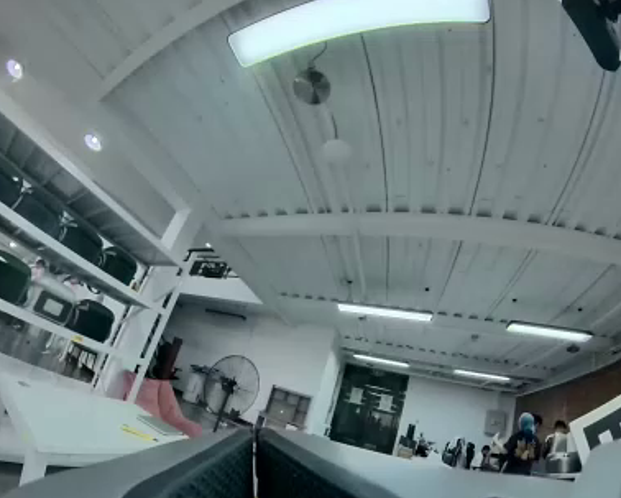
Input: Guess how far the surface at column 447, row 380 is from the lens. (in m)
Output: I'd estimate 7.01 meters.
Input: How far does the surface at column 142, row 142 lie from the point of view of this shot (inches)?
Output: Approximately 99 inches.
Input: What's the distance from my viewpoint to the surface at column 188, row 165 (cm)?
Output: 300 centimeters or so.
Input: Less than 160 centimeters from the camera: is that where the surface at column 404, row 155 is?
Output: no
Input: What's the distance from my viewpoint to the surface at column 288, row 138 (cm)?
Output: It's 254 centimeters away.
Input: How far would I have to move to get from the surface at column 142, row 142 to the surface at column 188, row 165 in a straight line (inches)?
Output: Around 25 inches, point to point.
